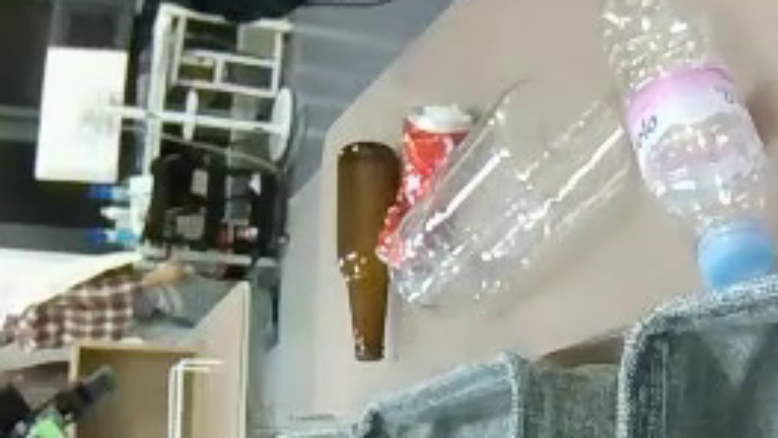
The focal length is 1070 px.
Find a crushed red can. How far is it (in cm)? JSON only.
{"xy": [439, 125], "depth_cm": 80.0}
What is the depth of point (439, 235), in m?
0.831
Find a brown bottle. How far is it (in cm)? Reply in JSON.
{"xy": [368, 164], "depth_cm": 94.1}
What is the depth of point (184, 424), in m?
2.638
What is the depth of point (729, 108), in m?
0.452
